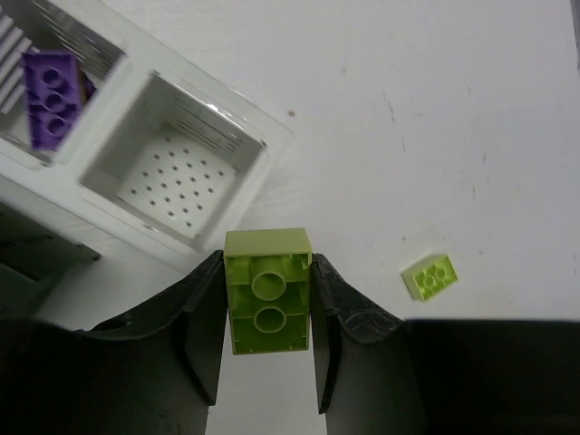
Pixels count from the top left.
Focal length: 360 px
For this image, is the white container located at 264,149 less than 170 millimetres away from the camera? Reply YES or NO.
NO.

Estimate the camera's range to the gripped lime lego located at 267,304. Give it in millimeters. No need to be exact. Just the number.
138

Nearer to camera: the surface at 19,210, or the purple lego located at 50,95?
purple lego located at 50,95

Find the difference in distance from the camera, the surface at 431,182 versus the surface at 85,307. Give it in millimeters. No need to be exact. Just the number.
84

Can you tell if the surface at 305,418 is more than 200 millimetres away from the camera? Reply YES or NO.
YES.

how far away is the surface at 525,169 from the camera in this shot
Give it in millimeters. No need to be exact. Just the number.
422

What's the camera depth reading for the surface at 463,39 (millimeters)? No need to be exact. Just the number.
402

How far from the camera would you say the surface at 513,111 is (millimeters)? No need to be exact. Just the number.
418

